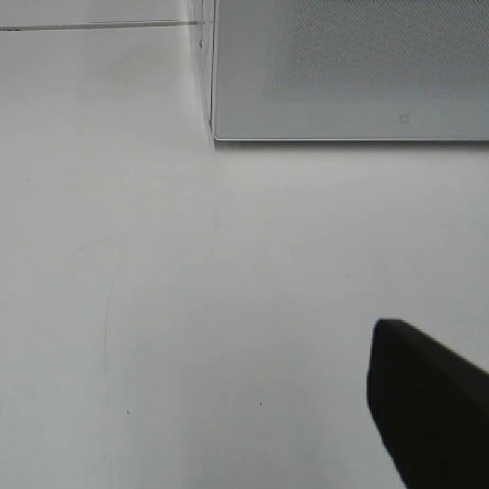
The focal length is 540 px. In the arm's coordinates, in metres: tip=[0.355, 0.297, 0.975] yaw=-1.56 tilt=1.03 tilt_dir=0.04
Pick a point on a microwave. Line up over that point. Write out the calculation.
Microwave: at (372, 65)
Spot straight below the gripper: below the image
Gap right in the image ≈ 0.157 m
Gap up in the image ≈ 0.351 m
Image right, in the arm's axes = (cos(yaw), sin(yaw)) = (cos(-1.56), sin(-1.56)) = (0.011, -1.000)
Image up, in the arm's axes = (-sin(yaw), cos(yaw)) = (1.000, 0.011)
Move = gap right × image right + gap up × image up = 0.157 × (0.011, -1.000) + 0.351 × (1.000, 0.011) = (0.353, -0.153) m
Target = tip + move = (0.355, 0.297) + (0.353, -0.153) = (0.708, 0.144) m
Length of the move = √(0.353² + (-0.153)²) = 0.385 m
Already lined up (within 0.02 m)? 0.385 ≥ 0.02, so no
